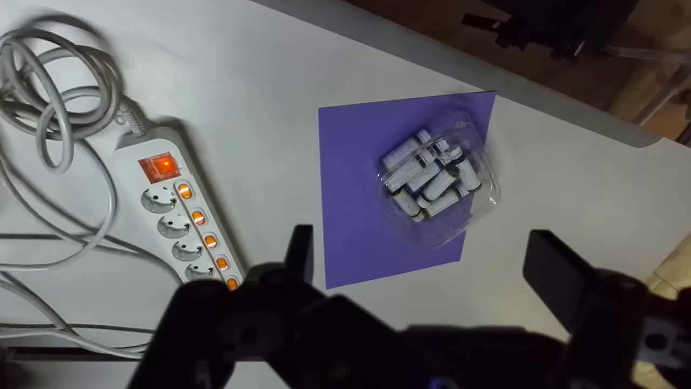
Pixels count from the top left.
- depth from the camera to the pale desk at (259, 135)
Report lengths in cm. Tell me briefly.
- Somewhere near 50.3 cm.
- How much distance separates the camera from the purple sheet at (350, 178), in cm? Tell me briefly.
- Around 57.7 cm.
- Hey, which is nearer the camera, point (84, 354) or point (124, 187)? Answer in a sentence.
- Pretty sure it's point (124, 187).
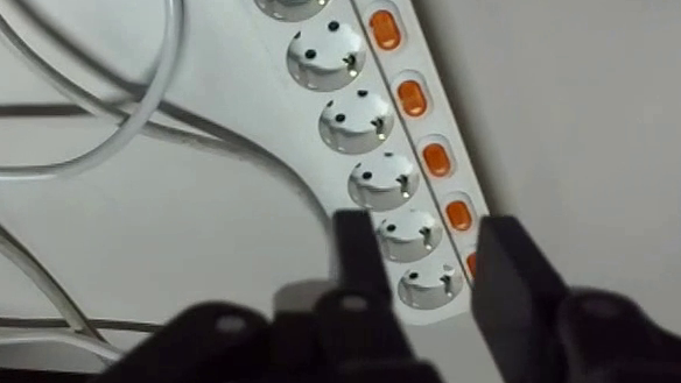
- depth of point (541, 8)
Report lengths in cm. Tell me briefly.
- Somewhere near 45.6 cm.
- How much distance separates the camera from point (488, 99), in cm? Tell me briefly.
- Around 48.6 cm.
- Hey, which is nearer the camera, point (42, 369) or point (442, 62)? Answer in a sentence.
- Pretty sure it's point (442, 62).
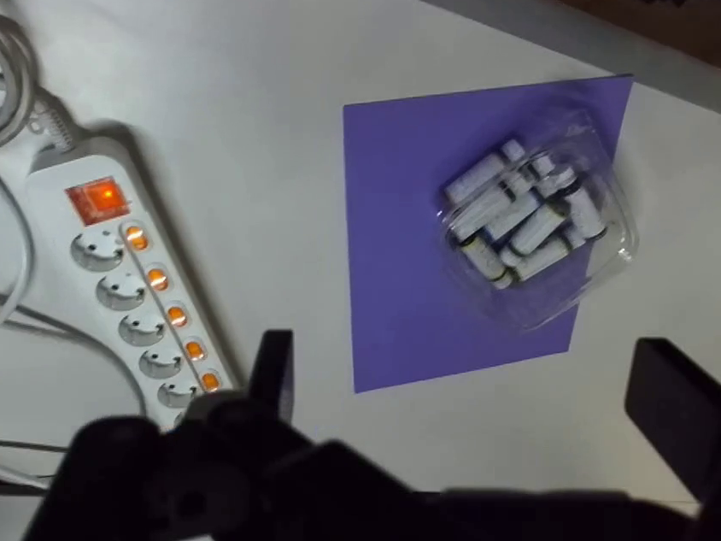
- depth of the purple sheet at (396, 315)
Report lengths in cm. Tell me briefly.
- Somewhere near 64.3 cm.
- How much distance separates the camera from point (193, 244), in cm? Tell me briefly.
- Around 53.8 cm.
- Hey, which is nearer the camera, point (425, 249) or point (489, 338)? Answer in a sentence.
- Pretty sure it's point (425, 249).
